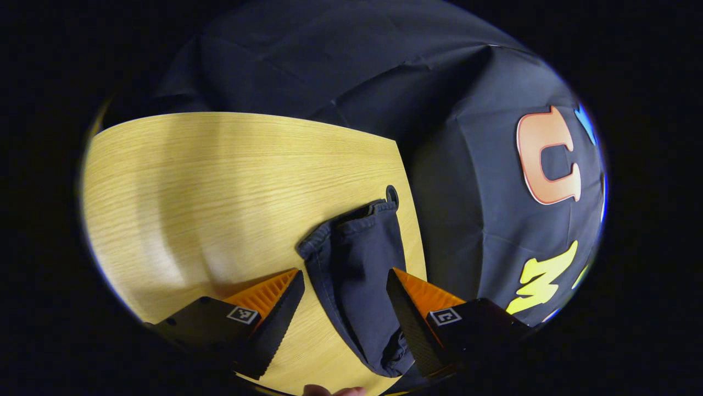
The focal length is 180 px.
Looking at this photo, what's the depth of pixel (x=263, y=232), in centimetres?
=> The camera is 12.8 cm from pixel (x=263, y=232).
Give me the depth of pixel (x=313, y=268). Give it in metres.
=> 0.149 m, roughly.
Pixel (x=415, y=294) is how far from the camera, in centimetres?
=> The depth is 9.5 cm.
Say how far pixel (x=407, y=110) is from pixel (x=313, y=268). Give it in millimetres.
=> My estimate is 470 mm.
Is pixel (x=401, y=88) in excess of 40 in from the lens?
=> no
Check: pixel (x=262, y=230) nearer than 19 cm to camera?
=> yes
